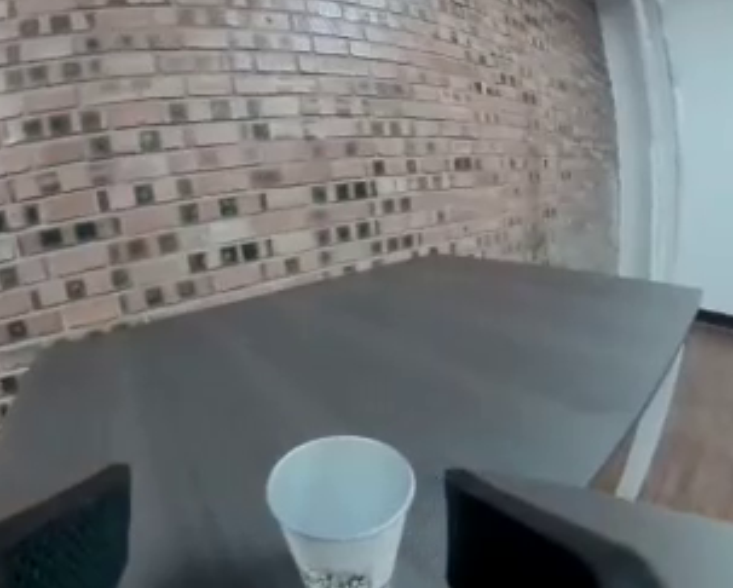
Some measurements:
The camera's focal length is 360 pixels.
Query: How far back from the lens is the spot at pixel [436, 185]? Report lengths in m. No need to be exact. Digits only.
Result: 1.23
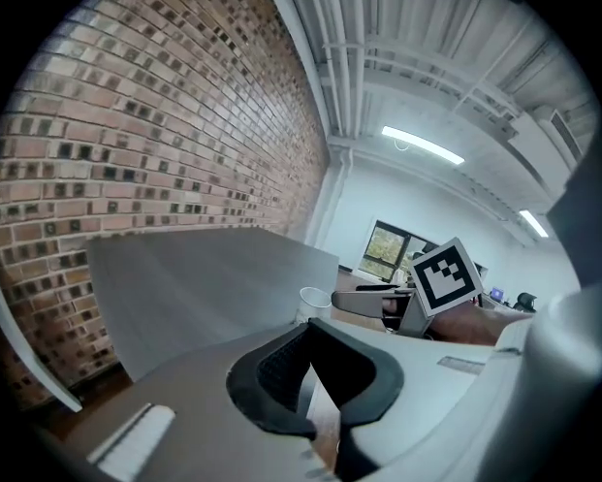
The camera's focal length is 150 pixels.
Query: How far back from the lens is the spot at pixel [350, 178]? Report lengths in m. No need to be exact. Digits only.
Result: 2.82
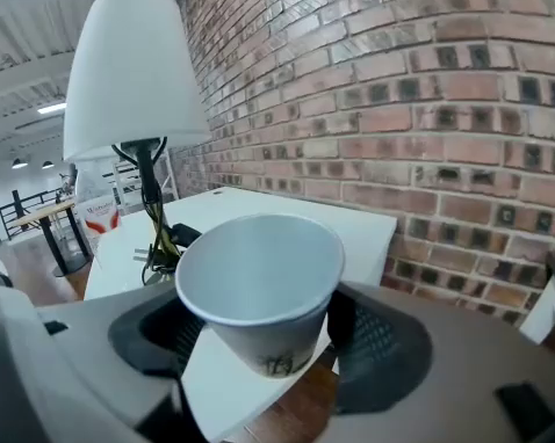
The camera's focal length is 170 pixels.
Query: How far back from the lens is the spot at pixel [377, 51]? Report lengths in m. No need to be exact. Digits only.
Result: 0.24
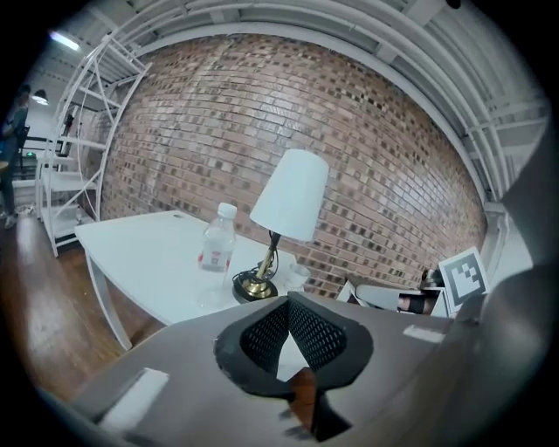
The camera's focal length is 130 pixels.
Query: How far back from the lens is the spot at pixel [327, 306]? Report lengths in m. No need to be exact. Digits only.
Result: 0.08
